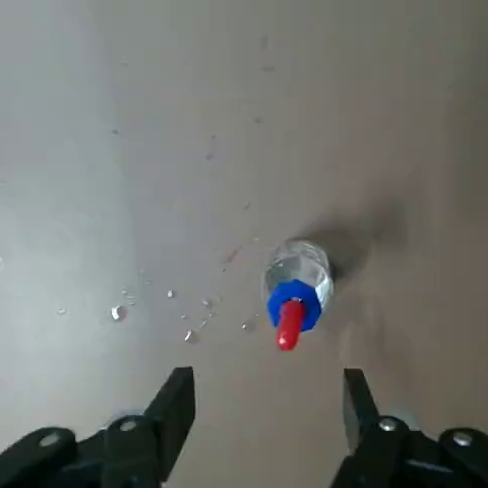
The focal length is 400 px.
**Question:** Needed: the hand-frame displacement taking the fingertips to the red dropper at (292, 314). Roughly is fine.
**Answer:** right 1 cm, then up 0 cm, then forward 9 cm

